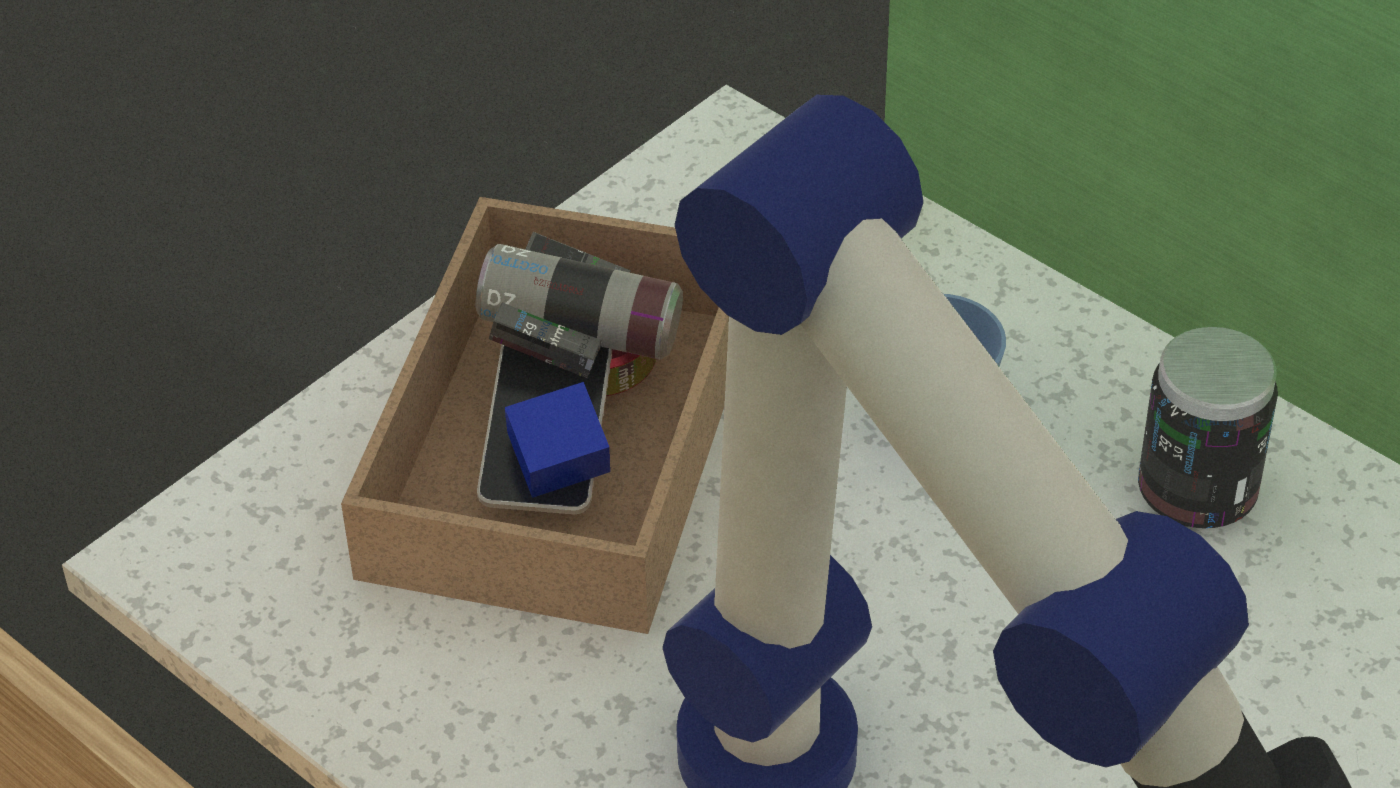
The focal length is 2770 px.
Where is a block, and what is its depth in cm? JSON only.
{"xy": [558, 439], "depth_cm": 180.9}
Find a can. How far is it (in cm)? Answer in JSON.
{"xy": [583, 299], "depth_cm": 186.1}
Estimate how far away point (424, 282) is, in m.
3.362
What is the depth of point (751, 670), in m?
1.571
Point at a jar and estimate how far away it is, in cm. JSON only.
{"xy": [1208, 427], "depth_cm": 176.6}
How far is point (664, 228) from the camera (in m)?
1.942
